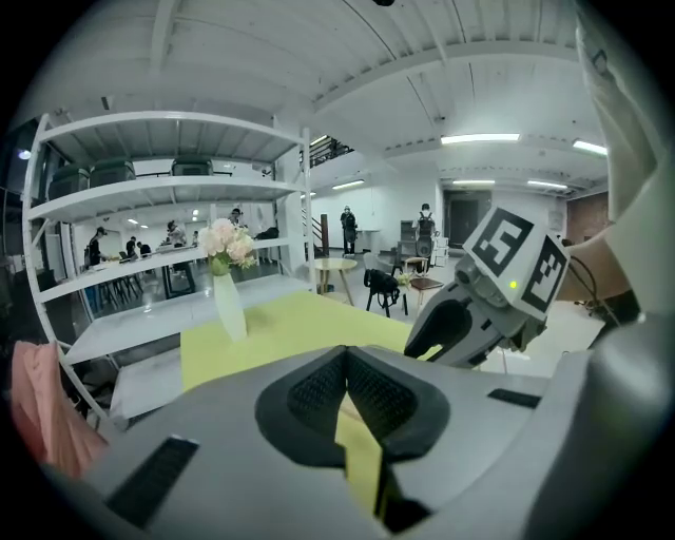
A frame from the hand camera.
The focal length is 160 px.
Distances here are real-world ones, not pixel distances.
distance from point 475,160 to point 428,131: 6.5 ft.
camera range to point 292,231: 5.6 ft.
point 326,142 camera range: 13.4 ft.
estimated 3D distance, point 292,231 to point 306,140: 3.0 ft.
